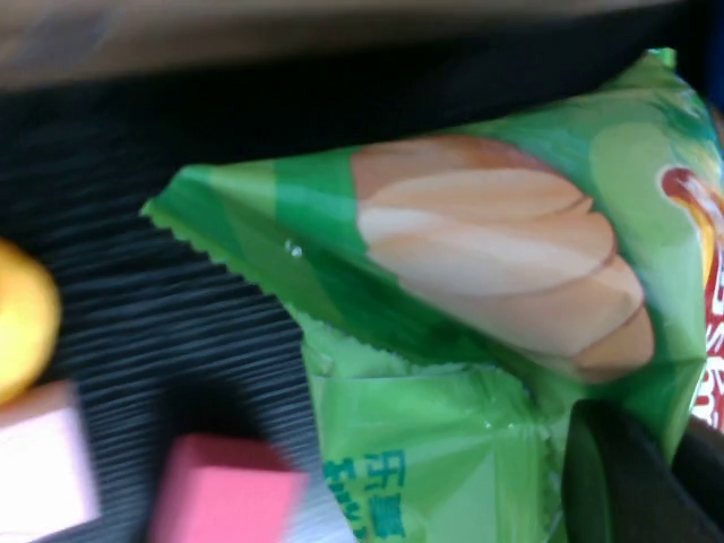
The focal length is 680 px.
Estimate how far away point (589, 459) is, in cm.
10.1
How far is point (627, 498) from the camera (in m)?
0.08
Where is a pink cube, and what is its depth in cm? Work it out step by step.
Pixel: (230, 491)
Edge pixels: (163, 486), (294, 503)
Apparent size = √((294 − 163)² + (503 − 486)²) = 132 px
True size ≈ 4.7 cm
Depth = focal length × true size / apparent size = 680 × 4.7 / 132 = 24.2 cm
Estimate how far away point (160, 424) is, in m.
0.25
